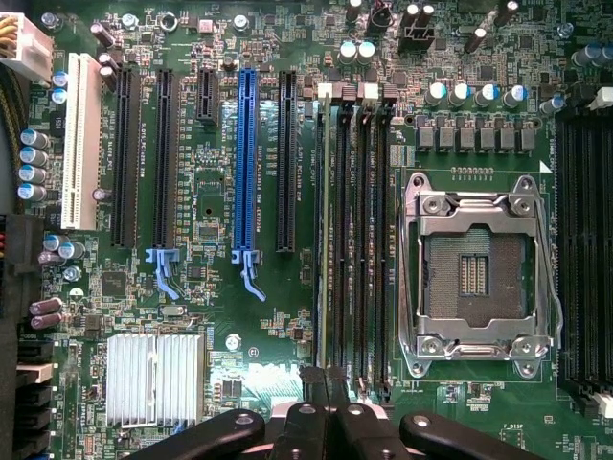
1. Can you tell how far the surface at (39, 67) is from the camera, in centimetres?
~18.6 centimetres
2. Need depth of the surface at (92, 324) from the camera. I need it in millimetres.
~189 millimetres
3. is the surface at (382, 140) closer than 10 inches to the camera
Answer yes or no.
yes
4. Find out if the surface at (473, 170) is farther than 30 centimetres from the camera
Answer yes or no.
no
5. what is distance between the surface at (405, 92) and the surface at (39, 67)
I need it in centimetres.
~18.5 centimetres
